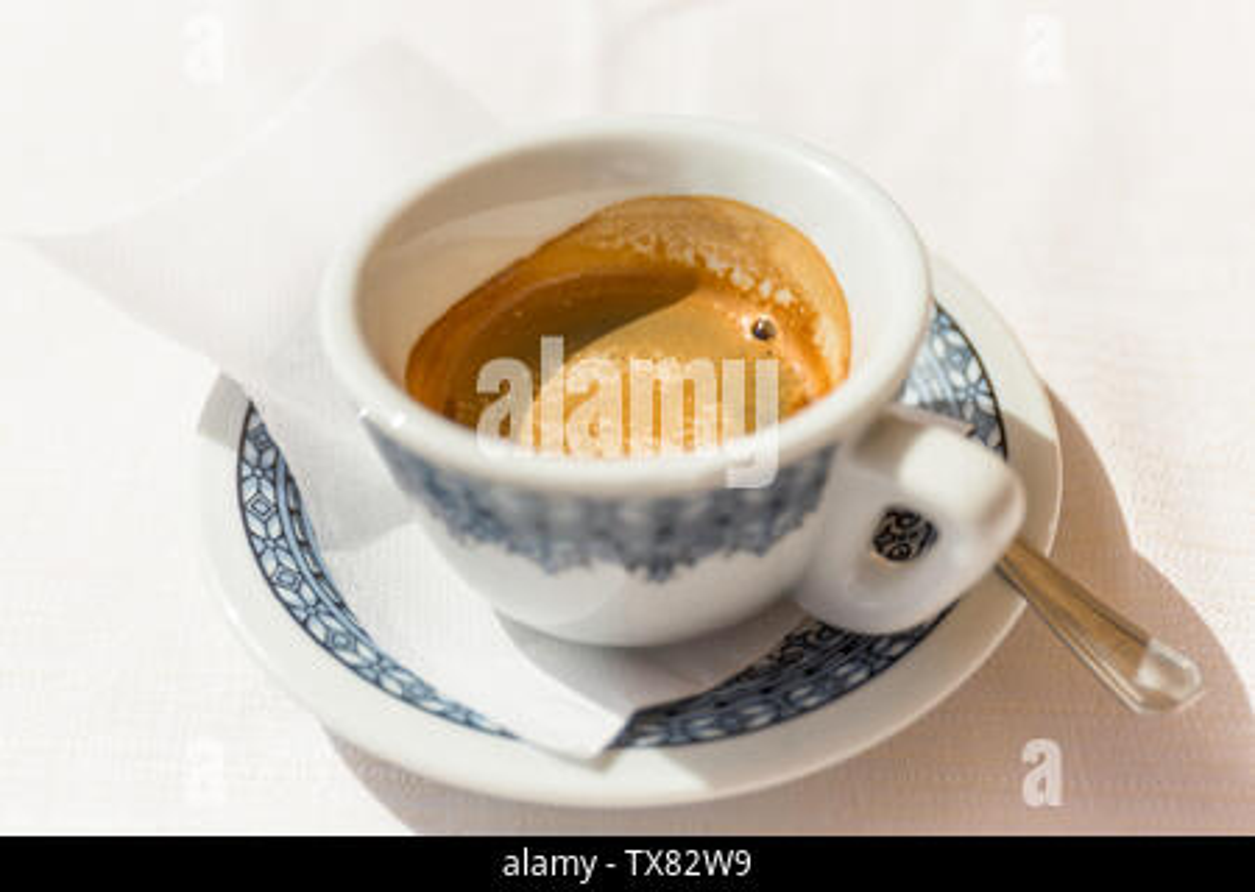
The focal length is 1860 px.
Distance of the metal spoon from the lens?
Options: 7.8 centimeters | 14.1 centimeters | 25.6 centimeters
25.6 centimeters
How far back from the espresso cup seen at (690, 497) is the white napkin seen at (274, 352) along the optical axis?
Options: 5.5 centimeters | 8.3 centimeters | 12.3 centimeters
5.5 centimeters
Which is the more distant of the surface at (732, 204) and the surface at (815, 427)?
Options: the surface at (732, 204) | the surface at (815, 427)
the surface at (732, 204)
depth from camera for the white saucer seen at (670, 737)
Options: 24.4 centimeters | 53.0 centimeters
24.4 centimeters
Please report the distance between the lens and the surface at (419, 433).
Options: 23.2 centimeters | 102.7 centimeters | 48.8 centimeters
23.2 centimeters
